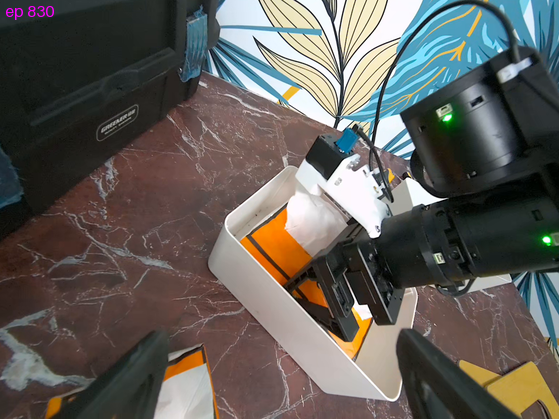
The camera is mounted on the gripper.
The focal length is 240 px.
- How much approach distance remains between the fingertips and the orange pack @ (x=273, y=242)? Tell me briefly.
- 16.0cm.
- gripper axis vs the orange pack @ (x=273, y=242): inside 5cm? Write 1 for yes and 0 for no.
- 0
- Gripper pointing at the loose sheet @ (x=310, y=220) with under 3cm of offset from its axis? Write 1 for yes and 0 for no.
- 0
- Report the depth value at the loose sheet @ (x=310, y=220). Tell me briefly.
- About 27.4cm.
